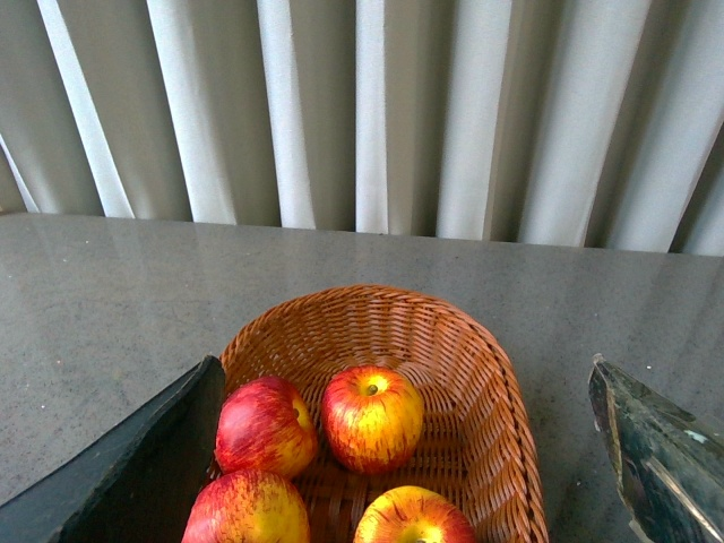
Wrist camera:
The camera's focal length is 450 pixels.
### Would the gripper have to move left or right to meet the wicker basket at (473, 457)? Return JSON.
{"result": "right"}

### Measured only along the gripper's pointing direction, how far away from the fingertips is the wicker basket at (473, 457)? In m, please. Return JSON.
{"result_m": 0.138}

